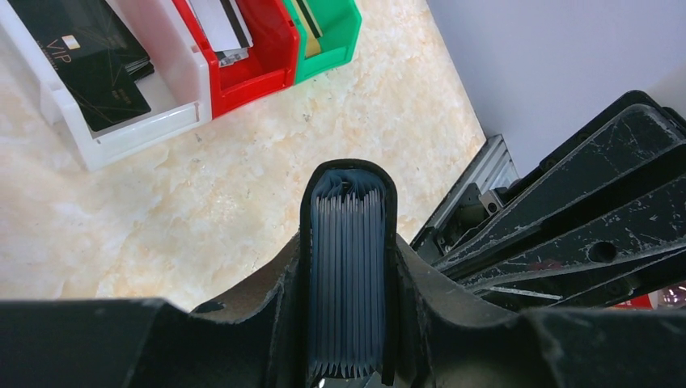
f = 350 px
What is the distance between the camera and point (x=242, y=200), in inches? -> Around 16.0 inches.
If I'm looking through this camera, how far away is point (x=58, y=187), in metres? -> 0.296 metres.
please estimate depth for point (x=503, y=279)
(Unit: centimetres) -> It's 14.3 centimetres away.
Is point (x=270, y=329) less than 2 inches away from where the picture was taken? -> No
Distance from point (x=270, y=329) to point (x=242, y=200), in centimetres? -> I'd say 34.9 centimetres.
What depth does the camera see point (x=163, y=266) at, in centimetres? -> About 34.2 centimetres.
